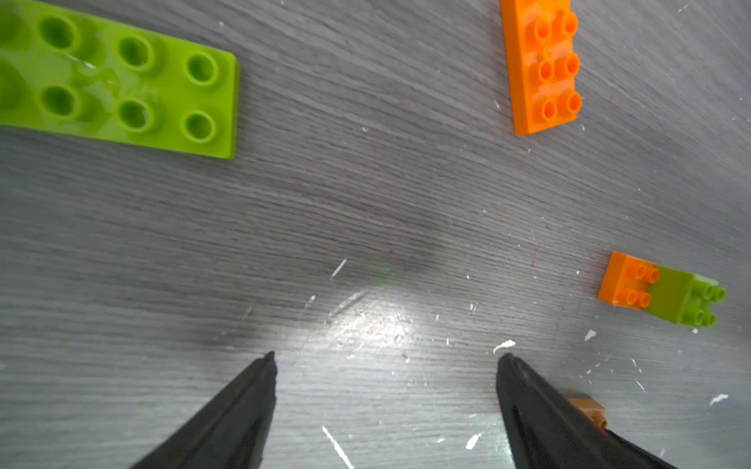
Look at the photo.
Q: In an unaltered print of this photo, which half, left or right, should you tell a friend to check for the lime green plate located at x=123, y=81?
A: Left.
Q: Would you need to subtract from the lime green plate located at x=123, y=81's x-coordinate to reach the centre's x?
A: No.
